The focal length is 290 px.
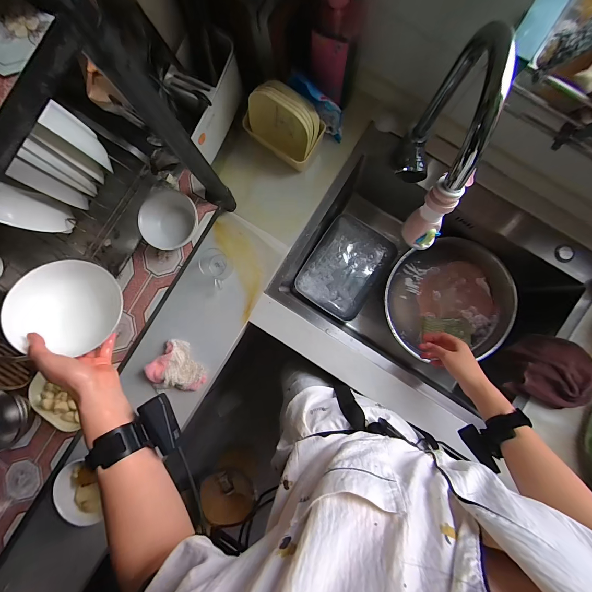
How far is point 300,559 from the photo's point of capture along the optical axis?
0.608 feet

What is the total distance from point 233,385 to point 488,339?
3.418 ft

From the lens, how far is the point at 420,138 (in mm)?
548

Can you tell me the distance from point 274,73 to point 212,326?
51.2cm

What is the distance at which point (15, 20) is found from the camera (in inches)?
7.81

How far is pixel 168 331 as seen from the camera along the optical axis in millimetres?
652

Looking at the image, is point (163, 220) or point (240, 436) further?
point (240, 436)

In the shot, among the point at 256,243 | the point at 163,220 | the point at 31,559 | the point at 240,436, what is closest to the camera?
the point at 163,220

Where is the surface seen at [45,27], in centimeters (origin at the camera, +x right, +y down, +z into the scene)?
(-17.0, -18.3, 19.8)

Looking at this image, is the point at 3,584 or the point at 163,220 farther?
the point at 3,584

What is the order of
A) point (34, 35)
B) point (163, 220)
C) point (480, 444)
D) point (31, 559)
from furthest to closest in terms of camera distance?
1. point (31, 559)
2. point (163, 220)
3. point (480, 444)
4. point (34, 35)

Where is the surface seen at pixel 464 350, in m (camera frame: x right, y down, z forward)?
(0.312, 0.101, 0.538)

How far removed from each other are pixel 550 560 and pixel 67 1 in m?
0.470

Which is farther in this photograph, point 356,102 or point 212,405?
point 212,405

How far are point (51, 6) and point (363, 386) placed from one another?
65.6cm

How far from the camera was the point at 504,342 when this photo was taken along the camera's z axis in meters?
0.707

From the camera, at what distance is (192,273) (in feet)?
2.136

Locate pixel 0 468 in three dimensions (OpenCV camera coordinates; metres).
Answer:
(-0.592, 0.344, 0.583)

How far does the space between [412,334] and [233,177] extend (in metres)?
0.583

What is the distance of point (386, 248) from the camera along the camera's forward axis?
2.683 ft

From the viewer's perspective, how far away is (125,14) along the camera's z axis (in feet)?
1.268

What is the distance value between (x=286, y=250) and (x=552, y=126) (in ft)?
1.621

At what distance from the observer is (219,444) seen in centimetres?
133.8
